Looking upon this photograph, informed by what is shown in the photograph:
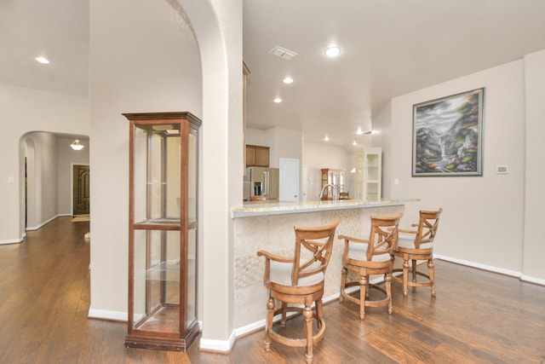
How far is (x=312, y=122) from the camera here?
6578 millimetres

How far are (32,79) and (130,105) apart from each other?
155 inches

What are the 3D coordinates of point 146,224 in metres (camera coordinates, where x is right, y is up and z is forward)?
(-0.97, -0.33, 1.85)

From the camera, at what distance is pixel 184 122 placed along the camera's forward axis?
1.80 metres

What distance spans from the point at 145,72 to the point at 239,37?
92cm

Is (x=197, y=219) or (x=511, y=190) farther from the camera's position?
(x=511, y=190)

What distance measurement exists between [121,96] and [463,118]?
15.3 feet

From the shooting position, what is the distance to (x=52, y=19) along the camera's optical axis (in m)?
2.65

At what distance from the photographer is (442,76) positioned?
3.70 m

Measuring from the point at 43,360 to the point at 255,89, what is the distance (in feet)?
13.3

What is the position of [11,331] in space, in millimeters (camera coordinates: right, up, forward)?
(-2160, -1233, 1978)

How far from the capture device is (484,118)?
3547 millimetres

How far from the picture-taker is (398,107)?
182 inches

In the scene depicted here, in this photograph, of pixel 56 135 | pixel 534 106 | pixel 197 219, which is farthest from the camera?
pixel 56 135

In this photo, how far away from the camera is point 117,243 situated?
2.20m

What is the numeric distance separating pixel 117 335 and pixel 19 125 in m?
5.26

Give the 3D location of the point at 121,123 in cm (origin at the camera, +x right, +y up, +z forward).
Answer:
(-138, 54, 218)

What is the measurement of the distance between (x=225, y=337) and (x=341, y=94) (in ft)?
13.7

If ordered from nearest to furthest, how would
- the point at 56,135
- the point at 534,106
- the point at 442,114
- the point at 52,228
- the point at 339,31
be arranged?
the point at 339,31
the point at 534,106
the point at 442,114
the point at 52,228
the point at 56,135

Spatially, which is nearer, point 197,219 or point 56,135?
point 197,219

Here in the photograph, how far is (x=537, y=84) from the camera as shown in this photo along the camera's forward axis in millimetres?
3025

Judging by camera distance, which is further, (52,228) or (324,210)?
(52,228)

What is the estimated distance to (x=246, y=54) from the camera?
3053 millimetres
